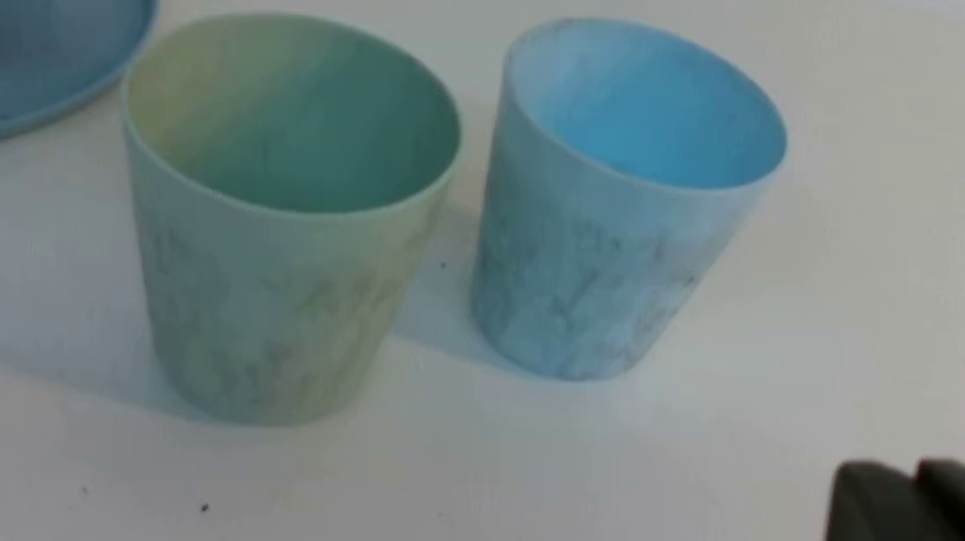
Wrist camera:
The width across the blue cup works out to sixty-eight millimetres.
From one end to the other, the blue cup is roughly one hundred four millimetres.
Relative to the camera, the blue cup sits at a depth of two hundred sixty-six millimetres.
